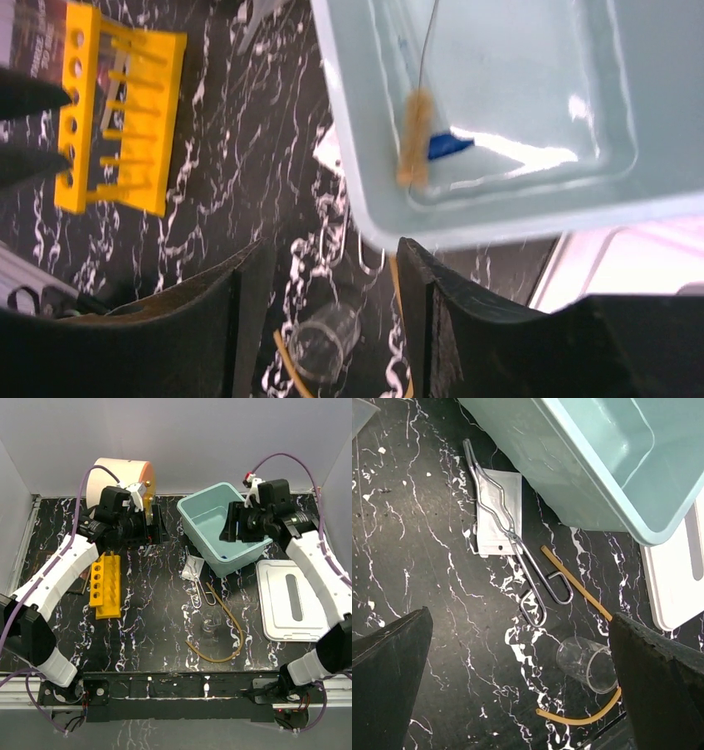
the teal bin at x=514, y=217 approach-axis distance ahead of gripper	48 mm
left/right shift for the teal bin at x=514, y=217	right 106 mm
